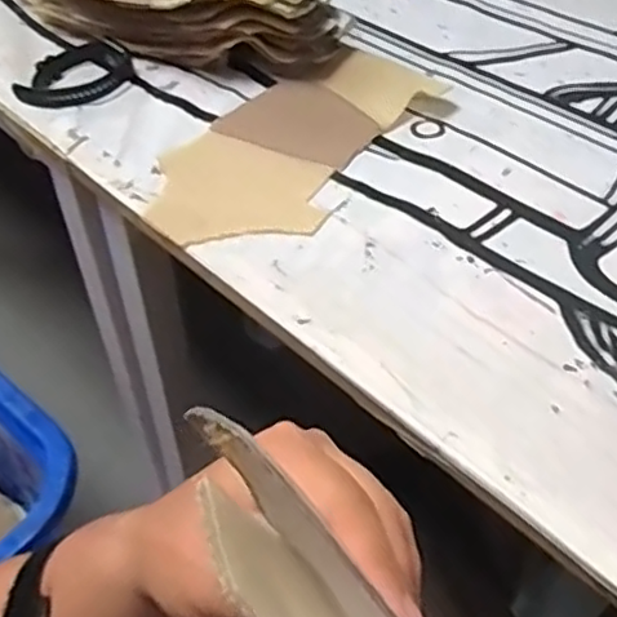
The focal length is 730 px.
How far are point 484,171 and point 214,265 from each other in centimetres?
22.7

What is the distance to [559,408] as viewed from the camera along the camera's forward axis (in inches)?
17.30

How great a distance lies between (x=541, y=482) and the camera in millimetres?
412

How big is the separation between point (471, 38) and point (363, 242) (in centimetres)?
33.6

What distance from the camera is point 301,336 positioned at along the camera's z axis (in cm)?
48.5

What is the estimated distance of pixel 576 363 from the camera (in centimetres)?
46.1

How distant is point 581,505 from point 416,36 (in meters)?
0.510

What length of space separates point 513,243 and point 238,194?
21.1 centimetres

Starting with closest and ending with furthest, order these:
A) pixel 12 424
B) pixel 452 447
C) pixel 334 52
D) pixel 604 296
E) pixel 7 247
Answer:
pixel 452 447, pixel 604 296, pixel 334 52, pixel 12 424, pixel 7 247

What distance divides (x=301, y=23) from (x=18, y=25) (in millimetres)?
344

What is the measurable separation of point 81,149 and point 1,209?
1168 mm

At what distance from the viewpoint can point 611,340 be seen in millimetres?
471

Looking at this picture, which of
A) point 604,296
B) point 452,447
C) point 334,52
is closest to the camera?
point 452,447

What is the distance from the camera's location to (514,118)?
0.631 meters

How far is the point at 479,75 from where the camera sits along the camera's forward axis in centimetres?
69.0

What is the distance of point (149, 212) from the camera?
0.563 meters

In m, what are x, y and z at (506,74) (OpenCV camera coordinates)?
(0.199, -0.233, 0.691)

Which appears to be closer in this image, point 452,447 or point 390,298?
point 452,447

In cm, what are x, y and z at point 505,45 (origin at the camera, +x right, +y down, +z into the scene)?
(20.6, -27.3, 71.8)

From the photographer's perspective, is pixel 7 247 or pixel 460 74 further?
pixel 7 247

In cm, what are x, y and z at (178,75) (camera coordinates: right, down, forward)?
(-12.5, -22.5, 68.6)

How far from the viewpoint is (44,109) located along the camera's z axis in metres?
0.659
